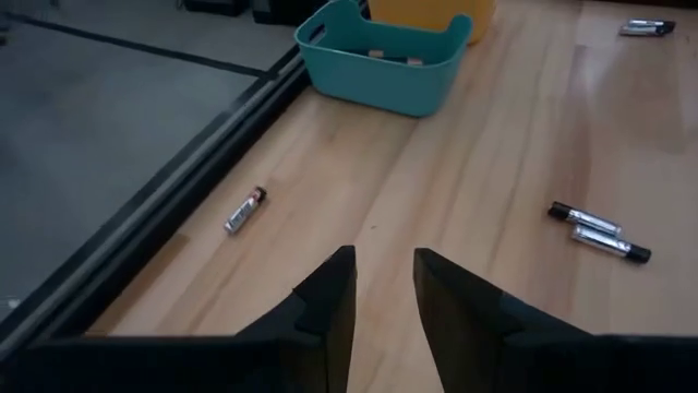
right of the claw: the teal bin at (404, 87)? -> Yep.
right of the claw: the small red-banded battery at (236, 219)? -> Nope.
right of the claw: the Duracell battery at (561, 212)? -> Yep.
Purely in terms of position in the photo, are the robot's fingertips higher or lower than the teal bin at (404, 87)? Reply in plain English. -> In the photo, the robot's fingertips appear lower than the teal bin at (404, 87).
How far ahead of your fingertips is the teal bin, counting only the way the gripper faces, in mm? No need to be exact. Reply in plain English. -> Looks like 225 mm.
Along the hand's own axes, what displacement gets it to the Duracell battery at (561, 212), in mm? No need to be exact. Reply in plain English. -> The TCP reaches the Duracell battery at (561, 212) after a tool-frame translation of 137 mm right, 37 mm down and 133 mm forward.
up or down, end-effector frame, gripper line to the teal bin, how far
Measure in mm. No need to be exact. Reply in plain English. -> Roughly 42 mm up.
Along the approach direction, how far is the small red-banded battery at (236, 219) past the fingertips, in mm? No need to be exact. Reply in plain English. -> The small red-banded battery at (236, 219) is 148 mm ahead.
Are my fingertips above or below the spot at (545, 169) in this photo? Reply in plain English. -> In the photo, the fingertips are below the spot at (545, 169).
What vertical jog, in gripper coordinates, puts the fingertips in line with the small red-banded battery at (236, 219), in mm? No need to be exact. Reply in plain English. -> The up/down move of the end effector in its own frame that lines it up with the small red-banded battery at (236, 219) is 49 mm down.
